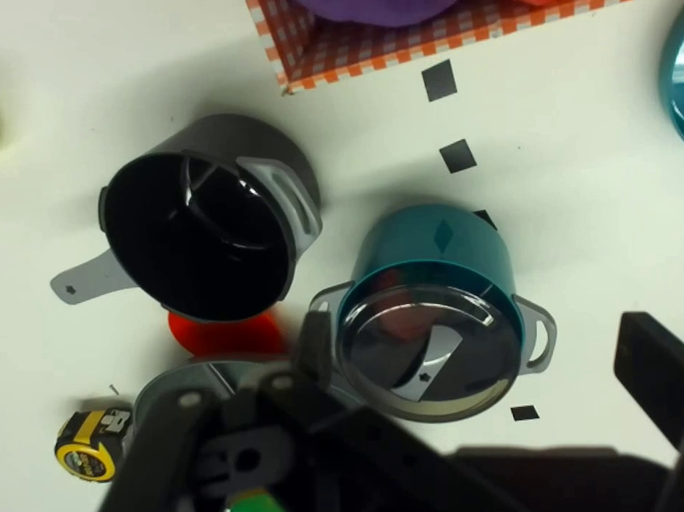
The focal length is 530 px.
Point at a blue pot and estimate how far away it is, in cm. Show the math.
Position in the image: (432, 319)
Opposite edges: (340, 373), (510, 265)
Size in the image = √((510 - 340)² + (373 - 265)²) = 201 px
Physical size ≈ 12.6 cm
Distance from the camera = focal length × physical size / size in the image = 530 × 12.6 / 201 = 33.2 cm
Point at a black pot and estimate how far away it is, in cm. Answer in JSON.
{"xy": [210, 215], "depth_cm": 37.8}
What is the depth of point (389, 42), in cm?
22.3
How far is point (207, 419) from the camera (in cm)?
10.3
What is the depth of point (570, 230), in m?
0.362
